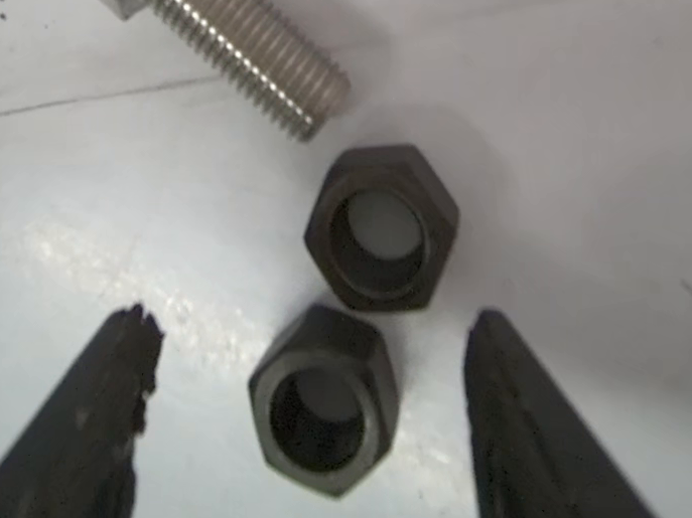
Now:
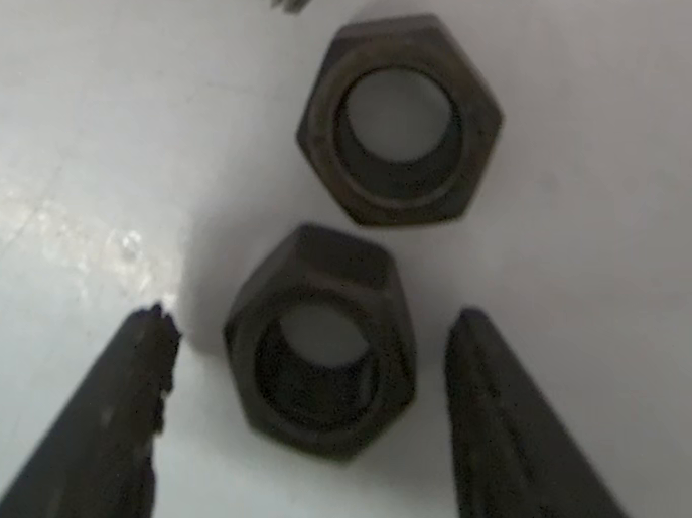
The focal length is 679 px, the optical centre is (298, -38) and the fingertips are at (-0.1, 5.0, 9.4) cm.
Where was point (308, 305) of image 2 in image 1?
[314, 369]
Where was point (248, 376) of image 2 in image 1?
[265, 422]
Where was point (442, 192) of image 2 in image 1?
[409, 288]
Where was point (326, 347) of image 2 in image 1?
[327, 404]
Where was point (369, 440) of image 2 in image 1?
[359, 480]
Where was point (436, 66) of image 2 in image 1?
[406, 192]
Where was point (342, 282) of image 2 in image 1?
[338, 353]
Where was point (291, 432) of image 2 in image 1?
[300, 471]
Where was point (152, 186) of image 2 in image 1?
[200, 265]
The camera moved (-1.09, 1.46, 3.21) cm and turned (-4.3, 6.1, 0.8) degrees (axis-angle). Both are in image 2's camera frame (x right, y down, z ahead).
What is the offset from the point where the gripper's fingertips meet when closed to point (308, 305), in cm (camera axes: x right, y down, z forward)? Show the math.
In image 1: (314, 369)
Lens distortion: small
Without the rotation = (314, 369) rotated by (4.3, -6.1, -0.8) degrees = (247, 304)
Shift in x = 247 - 308 = -61 px
Pixels from centre = 247 - 298 = -51 px
Depth = (focal length * move right - pixels from centre * move ahead) / shift = (679 * (-1.09) - (-51) * 3.21) / (-61) = (-740.11 - (-163.71)) / (-61) = -576.4 / (-61) = 9.4 cm
Right of the camera: about 0.1 cm
Down from the camera: about 4.5 cm
From the fingertips = (right, down, depth) - fingertips = (0.1, 4.5, 9.4) - (-0.1, 5.0, 9.4) = (0.2, -0.5, 0.0) cm
Would closing now pinch that exact spot? yes
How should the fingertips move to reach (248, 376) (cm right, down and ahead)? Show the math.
In image 1: (265, 422)
Lens distortion: small
Without the rotation = (265, 422) rotated by (4.3, -6.1, -0.8) degrees = (201, 356)
Shift in x = 201 - 248 = -47 px
Pixels from centre = 201 - 298 = -97 px
Depth = (focal length * move right - pixels from centre * move ahead) / shift = (679 * (-1.09) - (-97) * 3.21) / (-47) = (-740.11 - (-311.37)) / (-47) = -428.74 / (-47) = 9.1 cm
Right of the camera: about -0.7 cm
Down from the camera: about 5.2 cm
From the fingertips = (right, down, depth) - fingertips = (-0.7, 5.2, 9.1) - (-0.1, 5.0, 9.4) = (-0.6, 0.2, -0.3) cm
Would closing now pinch that exact spot? yes
